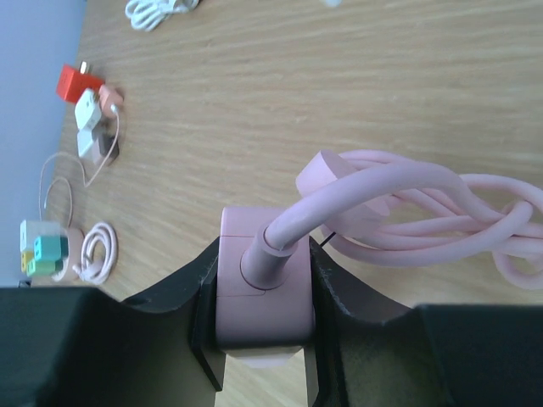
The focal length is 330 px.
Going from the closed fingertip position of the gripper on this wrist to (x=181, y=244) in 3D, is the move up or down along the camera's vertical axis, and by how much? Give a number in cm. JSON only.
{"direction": "down", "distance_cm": 3.6}

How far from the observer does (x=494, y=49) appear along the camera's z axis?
0.236 m

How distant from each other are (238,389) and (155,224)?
1.414 ft

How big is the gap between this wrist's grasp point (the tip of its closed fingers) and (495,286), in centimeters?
17.2

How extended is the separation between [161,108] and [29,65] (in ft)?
1.525

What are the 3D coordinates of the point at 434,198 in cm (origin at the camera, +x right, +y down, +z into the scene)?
(8.6, -0.2, 17.7)

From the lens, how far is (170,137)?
0.476m

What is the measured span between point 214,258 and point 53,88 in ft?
2.868

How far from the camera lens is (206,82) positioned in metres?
0.439

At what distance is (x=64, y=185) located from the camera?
27.85 inches

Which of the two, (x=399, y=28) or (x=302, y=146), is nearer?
(x=399, y=28)

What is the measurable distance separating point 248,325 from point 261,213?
3.6 cm

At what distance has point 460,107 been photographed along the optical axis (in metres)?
0.246

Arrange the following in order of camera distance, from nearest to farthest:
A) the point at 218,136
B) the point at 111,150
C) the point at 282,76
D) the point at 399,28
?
1. the point at 399,28
2. the point at 282,76
3. the point at 218,136
4. the point at 111,150

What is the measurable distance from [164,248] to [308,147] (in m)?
0.256

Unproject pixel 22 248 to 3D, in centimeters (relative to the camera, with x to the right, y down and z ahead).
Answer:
(-44.2, 8.1, 58.0)

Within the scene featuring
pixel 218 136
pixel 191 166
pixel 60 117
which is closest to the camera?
pixel 218 136

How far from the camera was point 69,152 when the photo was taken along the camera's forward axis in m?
0.712

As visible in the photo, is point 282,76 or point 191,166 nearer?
point 282,76

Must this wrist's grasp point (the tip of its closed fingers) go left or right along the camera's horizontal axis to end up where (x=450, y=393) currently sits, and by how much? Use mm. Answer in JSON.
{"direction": "right", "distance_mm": 18}

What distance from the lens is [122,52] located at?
605 mm

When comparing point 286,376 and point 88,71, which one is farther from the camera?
point 88,71

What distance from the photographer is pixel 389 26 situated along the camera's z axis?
0.288 metres

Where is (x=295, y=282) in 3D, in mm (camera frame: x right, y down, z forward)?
(6, 22, 91)

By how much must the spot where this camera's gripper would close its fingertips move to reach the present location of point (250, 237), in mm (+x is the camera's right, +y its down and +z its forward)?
(-4, -7, -43)

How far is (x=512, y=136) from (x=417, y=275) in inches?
4.62

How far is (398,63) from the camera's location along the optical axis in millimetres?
279
